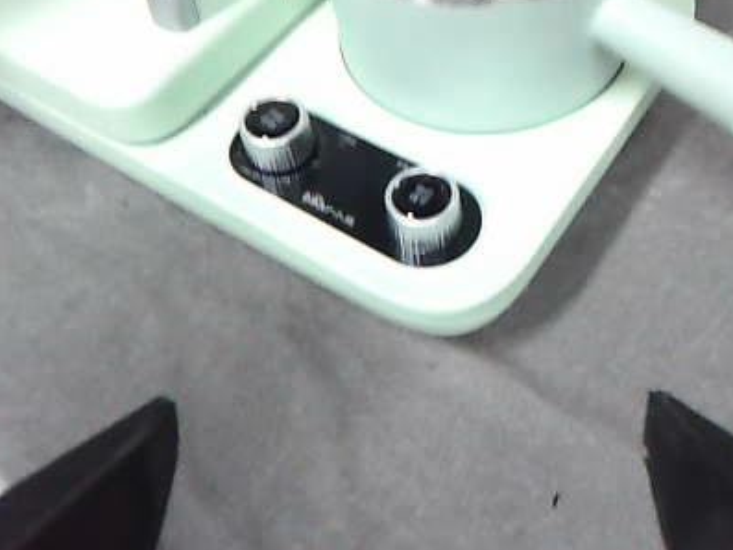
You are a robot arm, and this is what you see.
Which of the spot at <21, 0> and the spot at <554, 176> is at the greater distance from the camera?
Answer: The spot at <21, 0>
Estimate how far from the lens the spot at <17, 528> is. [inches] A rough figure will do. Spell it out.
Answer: Three inches
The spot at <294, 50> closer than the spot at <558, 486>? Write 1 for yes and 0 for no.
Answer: 0
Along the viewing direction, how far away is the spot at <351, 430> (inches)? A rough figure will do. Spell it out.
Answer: Fifteen inches
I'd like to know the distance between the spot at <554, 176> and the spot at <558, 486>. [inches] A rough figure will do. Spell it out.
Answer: Five inches
